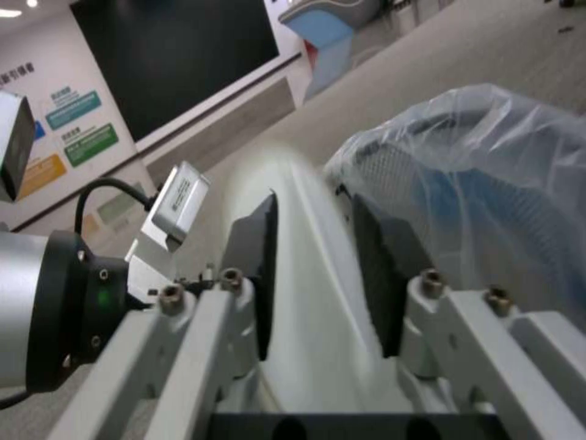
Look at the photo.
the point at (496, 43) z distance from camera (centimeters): 163
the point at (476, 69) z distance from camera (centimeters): 149
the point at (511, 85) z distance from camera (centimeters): 118
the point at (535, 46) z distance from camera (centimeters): 136
